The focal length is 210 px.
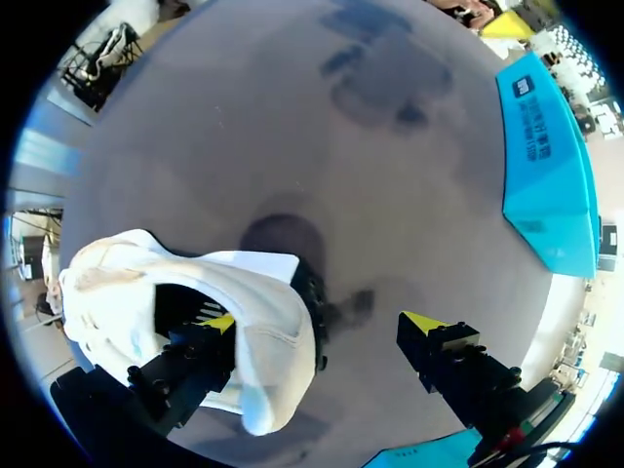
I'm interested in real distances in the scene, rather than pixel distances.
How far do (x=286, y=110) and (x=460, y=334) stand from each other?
8.25 inches

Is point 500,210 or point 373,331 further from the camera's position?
point 500,210

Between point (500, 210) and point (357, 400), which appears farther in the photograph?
point (500, 210)

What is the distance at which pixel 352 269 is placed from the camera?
0.174 meters

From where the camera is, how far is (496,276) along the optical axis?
0.671ft

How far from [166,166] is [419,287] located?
27.9 cm

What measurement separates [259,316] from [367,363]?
0.157 meters

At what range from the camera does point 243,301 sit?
7.6 cm

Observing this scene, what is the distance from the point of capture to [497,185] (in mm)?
203

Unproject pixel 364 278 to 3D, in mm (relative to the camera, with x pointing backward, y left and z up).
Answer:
(-176, -34, -34)

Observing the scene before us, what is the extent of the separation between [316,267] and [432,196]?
0.135 meters

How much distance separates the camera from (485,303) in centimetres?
20.2

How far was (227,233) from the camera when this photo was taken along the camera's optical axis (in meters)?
0.159

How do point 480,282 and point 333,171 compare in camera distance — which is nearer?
point 333,171

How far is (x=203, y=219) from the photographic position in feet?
0.509

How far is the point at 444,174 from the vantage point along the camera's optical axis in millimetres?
188

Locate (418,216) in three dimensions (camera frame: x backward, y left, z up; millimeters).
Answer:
(-183, -90, 22)

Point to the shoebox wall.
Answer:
(545, 166)

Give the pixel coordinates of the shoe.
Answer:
(259, 322)
